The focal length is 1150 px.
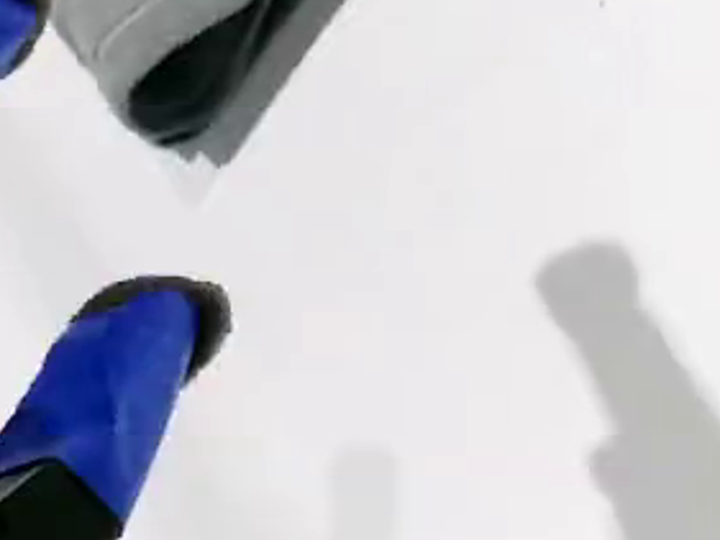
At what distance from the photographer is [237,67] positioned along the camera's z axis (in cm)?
27.5

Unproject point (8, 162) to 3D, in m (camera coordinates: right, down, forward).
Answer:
(-0.109, -0.033, 0.351)

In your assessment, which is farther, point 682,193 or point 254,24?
point 254,24

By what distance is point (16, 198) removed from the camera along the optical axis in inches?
13.75

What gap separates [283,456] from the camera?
272 millimetres

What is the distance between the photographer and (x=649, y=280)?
21.1cm

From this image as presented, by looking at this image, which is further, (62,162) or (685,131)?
(62,162)

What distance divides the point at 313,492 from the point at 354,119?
0.09 m

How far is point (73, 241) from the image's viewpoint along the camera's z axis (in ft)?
1.08

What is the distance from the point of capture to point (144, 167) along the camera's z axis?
305 millimetres

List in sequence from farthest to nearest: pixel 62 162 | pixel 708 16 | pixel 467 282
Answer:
1. pixel 62 162
2. pixel 467 282
3. pixel 708 16

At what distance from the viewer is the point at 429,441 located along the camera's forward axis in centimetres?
24.4

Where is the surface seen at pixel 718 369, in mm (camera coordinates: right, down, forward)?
(60, 17, 204)

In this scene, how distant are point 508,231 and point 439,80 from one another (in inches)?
1.40

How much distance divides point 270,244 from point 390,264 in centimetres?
3.7

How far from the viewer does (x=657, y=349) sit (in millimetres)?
211

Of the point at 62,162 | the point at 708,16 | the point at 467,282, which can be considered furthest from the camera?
the point at 62,162

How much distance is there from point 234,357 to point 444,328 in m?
0.06

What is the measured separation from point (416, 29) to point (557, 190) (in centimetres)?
4.9

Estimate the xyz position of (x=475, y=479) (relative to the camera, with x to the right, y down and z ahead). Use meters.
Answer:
(0.023, 0.042, 0.237)

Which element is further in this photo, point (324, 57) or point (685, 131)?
point (324, 57)

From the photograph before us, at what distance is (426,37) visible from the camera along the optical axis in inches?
9.54

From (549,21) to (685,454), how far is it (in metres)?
0.08
